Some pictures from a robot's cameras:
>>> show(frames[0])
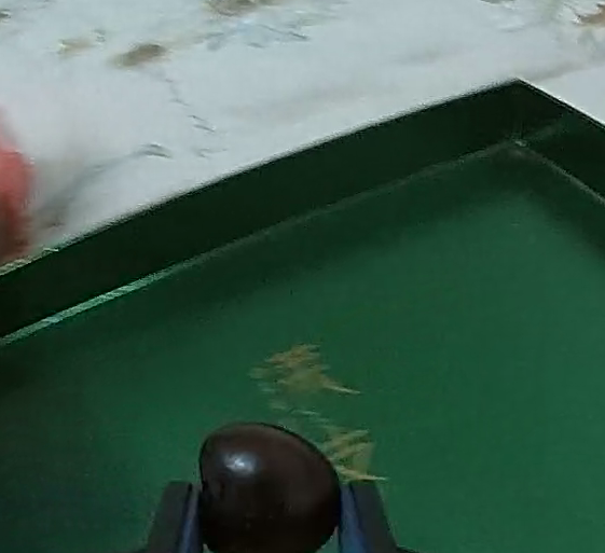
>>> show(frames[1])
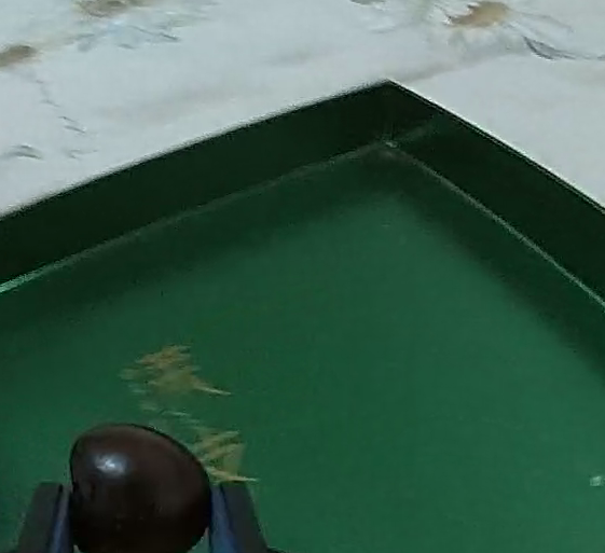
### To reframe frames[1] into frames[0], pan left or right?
left

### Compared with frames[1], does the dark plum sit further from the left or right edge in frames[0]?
left

